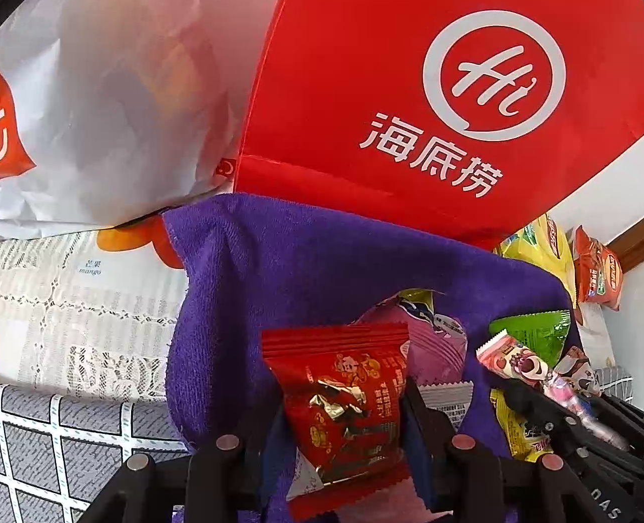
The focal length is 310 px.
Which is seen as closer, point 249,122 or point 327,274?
point 249,122

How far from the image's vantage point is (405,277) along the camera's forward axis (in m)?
0.22

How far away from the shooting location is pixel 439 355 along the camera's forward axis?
0.13m

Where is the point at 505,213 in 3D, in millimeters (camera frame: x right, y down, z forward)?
(136, -40, 202)

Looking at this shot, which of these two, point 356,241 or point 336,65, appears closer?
point 336,65

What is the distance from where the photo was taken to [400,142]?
16.5 centimetres

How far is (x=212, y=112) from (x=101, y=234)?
0.10 m

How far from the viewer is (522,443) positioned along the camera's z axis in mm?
158

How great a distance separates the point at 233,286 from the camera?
0.16 m

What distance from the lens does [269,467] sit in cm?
6.9

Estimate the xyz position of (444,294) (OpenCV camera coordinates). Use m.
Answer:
(0.096, 0.024, 0.228)

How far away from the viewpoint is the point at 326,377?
0.296 ft

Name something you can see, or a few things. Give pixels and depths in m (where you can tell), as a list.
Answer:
- red foil snack packet (344, 399): 0.088 m
- purple towel (259, 279): 0.177 m
- grey grid-patterned cover (24, 449)
- white plastic bag (89, 108)

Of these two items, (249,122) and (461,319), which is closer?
(249,122)

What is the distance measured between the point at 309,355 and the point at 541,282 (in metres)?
0.28

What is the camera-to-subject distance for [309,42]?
11.5cm

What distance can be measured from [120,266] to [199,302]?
75mm

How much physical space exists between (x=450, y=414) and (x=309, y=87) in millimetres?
170
